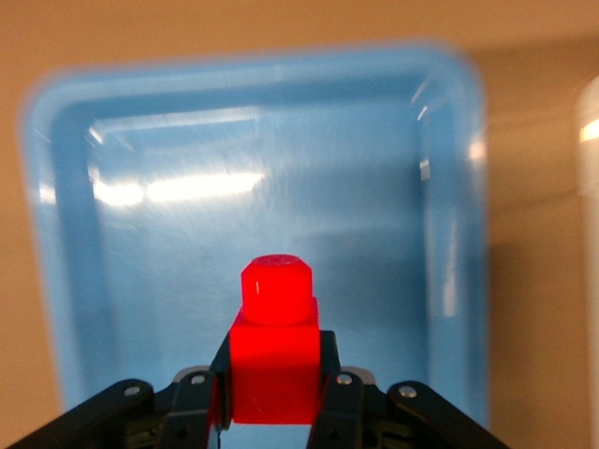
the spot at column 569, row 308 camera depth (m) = 0.240
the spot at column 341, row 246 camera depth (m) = 0.238
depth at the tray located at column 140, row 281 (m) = 0.242
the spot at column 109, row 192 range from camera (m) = 0.235
